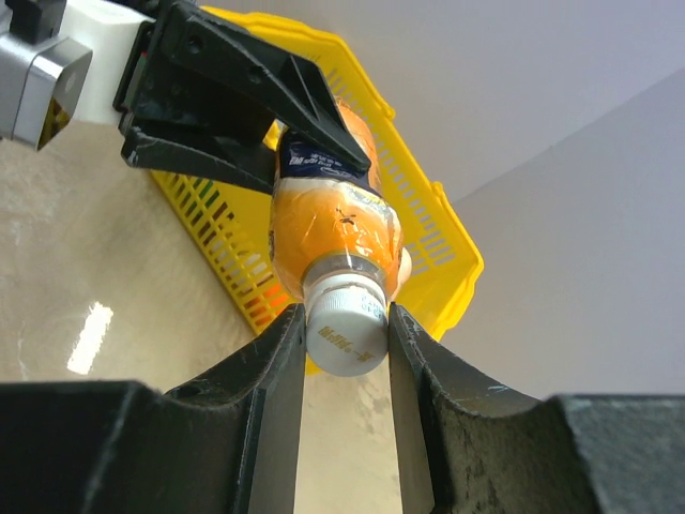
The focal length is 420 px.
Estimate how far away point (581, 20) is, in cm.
63.7
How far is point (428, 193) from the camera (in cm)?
68.0
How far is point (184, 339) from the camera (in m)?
0.523
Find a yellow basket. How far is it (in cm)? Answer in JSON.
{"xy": [225, 216], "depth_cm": 53.0}
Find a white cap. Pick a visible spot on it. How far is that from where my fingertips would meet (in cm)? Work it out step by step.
Where the fingertips would meet: pixel (347, 314), depth ≈ 14.9 cm
White cap: pixel (346, 337), depth ≈ 14.1 cm
Ahead = object depth − fingertip depth = 14.1 − 14.9 = -0.8 cm
Right of the fingertips ≈ 0.0 cm
Down from the fingertips ≈ 0.7 cm
Total distance = √(ahead² + right² + down²) = √((-0.8)² + 0.0² + 0.7²) = 1.1 cm
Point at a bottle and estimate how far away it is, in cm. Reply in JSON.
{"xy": [338, 256], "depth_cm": 16.3}
